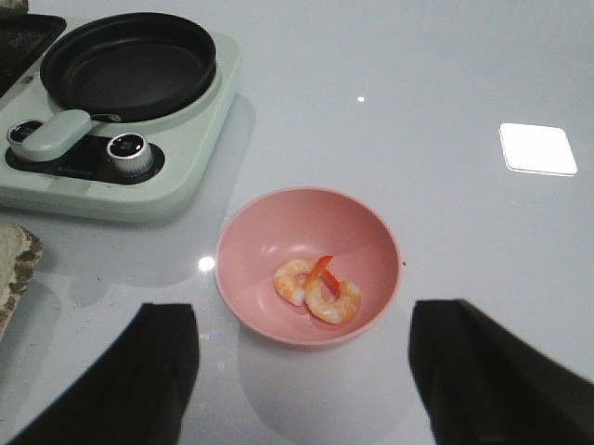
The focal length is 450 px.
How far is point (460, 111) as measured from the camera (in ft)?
1.71

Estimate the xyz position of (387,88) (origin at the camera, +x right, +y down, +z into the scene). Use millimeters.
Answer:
(104, -149, 547)

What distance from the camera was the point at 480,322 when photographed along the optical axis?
93mm

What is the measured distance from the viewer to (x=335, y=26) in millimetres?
637

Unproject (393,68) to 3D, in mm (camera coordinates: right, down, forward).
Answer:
(116, -182, 574)

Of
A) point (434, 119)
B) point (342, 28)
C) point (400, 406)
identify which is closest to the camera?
point (400, 406)

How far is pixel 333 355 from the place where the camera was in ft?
1.10

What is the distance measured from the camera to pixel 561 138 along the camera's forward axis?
1.615 feet

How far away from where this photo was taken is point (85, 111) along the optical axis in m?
0.41

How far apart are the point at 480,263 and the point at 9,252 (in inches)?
14.55

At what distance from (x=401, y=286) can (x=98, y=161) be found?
0.27m

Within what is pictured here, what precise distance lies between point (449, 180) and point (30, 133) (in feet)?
1.24

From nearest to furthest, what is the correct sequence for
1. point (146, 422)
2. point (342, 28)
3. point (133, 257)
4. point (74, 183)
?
point (146, 422) < point (74, 183) < point (133, 257) < point (342, 28)

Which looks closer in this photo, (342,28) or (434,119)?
(434,119)

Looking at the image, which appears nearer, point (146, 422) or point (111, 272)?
point (146, 422)

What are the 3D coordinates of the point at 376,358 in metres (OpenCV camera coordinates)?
(0.056, 0.107, 0.336)

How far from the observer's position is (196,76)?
1.507 feet

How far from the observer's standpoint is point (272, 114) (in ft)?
1.69

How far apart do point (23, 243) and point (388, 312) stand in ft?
0.92

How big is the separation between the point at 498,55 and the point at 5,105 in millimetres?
570

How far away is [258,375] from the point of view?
32.8 cm

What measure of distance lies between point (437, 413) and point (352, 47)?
0.57 m

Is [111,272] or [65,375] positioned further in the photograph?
[111,272]
